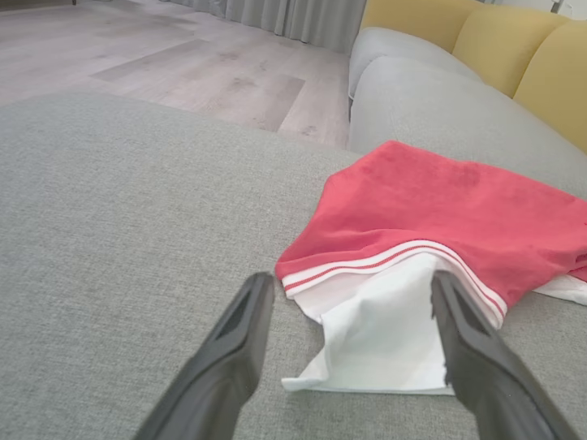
Please verify whether the lens is less than 0.2 metres from the garment at [479, 222]. Yes or no? No
Which object has the greater depth, the point at [128, 155] or the point at [65, 27]? The point at [65, 27]
depth of the white hem at [383, 332]
Roughly is fine. Roughly 0.2 metres
